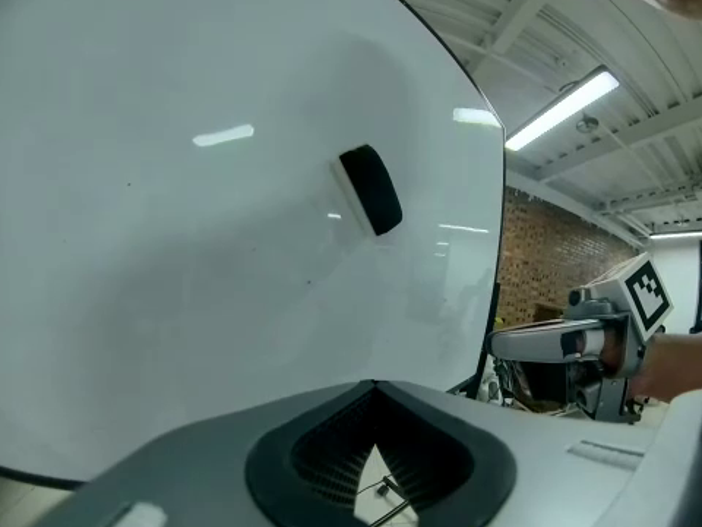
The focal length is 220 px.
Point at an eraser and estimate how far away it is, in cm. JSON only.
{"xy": [370, 189], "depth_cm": 26.5}
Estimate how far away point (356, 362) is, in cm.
31.7
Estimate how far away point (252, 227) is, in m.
0.206
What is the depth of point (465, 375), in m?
0.621
